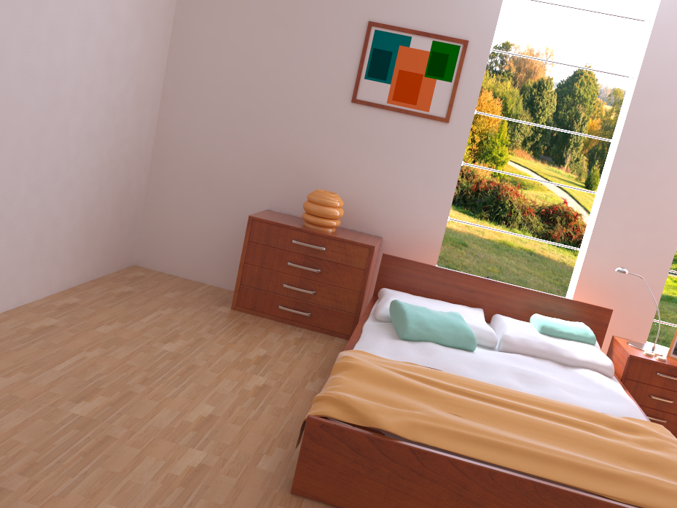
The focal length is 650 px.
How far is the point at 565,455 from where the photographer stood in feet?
7.44

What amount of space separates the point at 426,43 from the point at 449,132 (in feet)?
1.88

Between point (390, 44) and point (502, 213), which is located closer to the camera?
point (390, 44)

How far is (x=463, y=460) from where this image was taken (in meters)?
2.14

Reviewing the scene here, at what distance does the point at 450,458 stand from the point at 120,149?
2.91 meters

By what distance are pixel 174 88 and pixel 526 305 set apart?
2.73m

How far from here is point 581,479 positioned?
2164 mm

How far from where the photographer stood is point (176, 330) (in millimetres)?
3567

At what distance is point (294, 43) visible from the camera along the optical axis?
4.22 metres

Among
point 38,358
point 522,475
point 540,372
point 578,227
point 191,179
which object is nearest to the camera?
point 522,475

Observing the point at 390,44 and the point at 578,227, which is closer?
the point at 390,44

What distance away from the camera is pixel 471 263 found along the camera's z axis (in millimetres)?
6317

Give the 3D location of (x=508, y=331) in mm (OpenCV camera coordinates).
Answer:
(922, 423, 3516)

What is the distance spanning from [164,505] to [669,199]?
342 centimetres

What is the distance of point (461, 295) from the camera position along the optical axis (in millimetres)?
4036

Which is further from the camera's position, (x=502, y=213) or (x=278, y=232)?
(x=502, y=213)

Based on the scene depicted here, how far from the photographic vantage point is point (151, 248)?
461cm

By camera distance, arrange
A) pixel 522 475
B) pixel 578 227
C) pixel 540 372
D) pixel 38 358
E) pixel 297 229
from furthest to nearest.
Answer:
1. pixel 578 227
2. pixel 297 229
3. pixel 540 372
4. pixel 38 358
5. pixel 522 475

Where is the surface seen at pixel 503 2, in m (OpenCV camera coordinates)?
(1.50, -2.29, 5.87)

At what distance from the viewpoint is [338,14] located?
4143mm

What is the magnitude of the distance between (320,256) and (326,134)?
0.85 meters

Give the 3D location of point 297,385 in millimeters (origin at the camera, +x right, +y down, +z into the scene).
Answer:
(-201, 650, 3190)

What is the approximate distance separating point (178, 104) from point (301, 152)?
3.02ft
